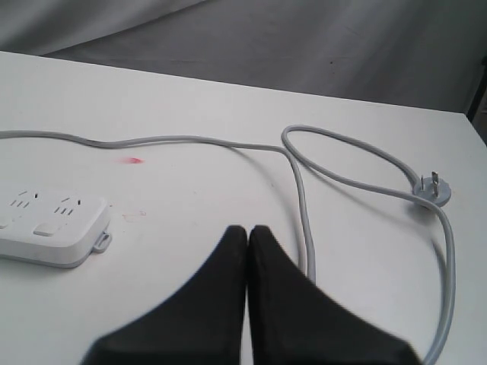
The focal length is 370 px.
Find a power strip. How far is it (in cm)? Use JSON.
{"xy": [49, 227], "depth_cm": 32.7}
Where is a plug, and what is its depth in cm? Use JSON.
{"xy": [434, 189], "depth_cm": 42.5}
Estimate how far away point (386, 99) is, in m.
1.264
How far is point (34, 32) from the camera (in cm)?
120.3
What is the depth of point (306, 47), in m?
1.182
